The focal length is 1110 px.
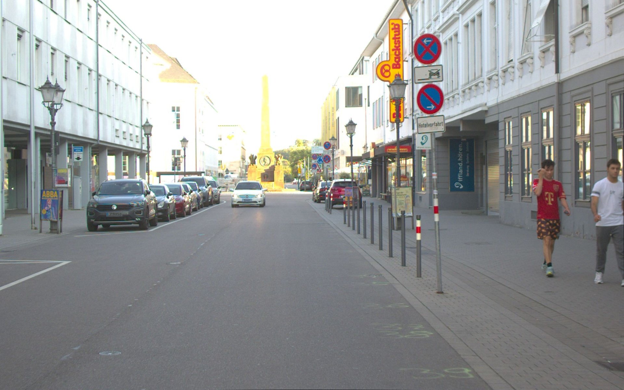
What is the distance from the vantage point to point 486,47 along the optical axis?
39651 mm

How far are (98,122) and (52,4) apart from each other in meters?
11.8

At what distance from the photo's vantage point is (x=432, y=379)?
8649 millimetres

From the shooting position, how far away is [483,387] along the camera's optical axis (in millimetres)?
8268

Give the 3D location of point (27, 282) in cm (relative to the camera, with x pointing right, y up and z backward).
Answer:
(-422, -136, -1667)

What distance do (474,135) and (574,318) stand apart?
38.7m

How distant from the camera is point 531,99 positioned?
32.0 m

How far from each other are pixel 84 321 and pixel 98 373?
3.38 meters

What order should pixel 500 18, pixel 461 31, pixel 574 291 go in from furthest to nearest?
pixel 461 31, pixel 500 18, pixel 574 291

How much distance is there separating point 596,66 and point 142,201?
1442cm

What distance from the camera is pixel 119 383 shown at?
833 centimetres

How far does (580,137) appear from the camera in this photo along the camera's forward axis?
26805 mm

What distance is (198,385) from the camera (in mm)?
8299

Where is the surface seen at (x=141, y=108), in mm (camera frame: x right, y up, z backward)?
(-11557, 5617, -76547)

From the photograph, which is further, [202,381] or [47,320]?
[47,320]

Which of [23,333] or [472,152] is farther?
[472,152]

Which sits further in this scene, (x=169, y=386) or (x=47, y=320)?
(x=47, y=320)

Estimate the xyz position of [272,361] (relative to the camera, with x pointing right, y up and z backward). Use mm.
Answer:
(-319, -1437, -9465)

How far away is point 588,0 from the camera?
26277mm

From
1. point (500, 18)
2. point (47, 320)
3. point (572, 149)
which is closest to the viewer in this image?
point (47, 320)

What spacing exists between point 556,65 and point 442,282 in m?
14.0

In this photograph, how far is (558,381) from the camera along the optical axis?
8676mm

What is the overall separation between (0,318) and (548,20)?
19401 mm
